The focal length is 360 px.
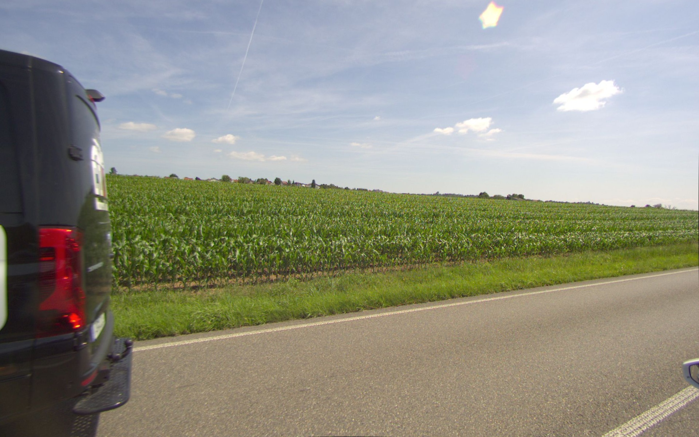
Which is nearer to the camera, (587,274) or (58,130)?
(58,130)

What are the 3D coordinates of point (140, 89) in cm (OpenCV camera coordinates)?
(-125, -75, 212)

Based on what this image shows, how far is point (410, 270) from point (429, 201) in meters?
28.2

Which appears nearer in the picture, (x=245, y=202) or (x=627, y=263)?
(x=245, y=202)

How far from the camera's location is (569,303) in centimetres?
673

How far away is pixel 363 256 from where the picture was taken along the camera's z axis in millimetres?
10227

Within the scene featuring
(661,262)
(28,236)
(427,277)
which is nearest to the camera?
(28,236)

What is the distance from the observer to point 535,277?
9.14 meters

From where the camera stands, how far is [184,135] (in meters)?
2.29

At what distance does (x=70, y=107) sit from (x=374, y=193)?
38732 mm

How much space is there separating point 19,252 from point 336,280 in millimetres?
7028

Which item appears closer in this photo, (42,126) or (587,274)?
(42,126)

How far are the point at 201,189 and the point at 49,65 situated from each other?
1.00 meters

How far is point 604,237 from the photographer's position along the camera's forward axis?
1838 cm

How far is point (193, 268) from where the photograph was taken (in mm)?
2237

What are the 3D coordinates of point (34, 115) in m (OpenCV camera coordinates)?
(-1.65, -0.53, 1.86)

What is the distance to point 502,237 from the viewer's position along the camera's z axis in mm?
14870

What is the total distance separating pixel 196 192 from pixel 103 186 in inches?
19.4

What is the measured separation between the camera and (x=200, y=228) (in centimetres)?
228

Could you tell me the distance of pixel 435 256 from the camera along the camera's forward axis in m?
13.4

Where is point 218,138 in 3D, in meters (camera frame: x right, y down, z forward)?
(-0.90, -0.54, 2.42)

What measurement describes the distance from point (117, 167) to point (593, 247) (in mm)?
18206

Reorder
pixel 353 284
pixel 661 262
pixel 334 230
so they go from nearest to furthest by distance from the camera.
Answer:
pixel 353 284 → pixel 334 230 → pixel 661 262
